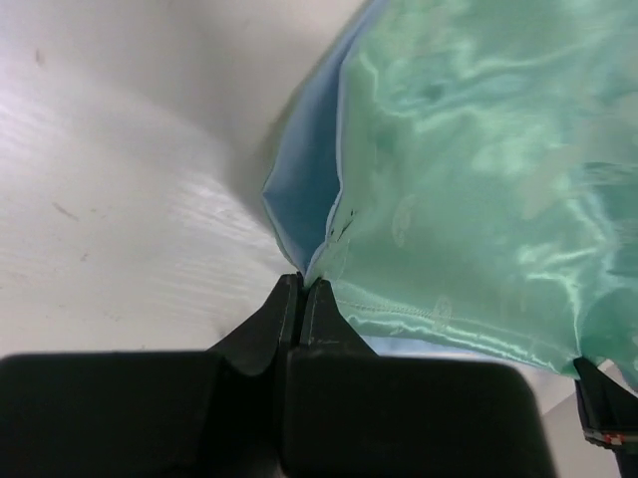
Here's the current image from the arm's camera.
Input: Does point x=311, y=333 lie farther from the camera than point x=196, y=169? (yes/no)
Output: No
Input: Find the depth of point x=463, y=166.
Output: 23.3 centimetres
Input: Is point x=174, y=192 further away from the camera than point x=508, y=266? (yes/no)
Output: No
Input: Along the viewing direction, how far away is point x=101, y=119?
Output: 14.1 centimetres
